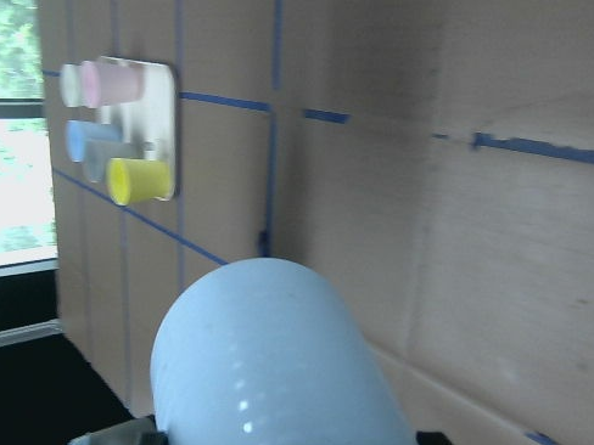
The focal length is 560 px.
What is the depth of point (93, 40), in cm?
113.5
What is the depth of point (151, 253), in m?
1.06
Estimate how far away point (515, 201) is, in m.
0.47
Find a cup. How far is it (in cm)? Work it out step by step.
Location: (110, 83)
Edge pixels: (80, 85), (141, 79)
Span in pixels = sqrt((141 - 80)^2 + (85 - 79)^2) = 61 px
Real span: about 9.7 cm
Depth = focal length * real span / span in pixels = 560 * 9.7 / 61 = 89.0 cm
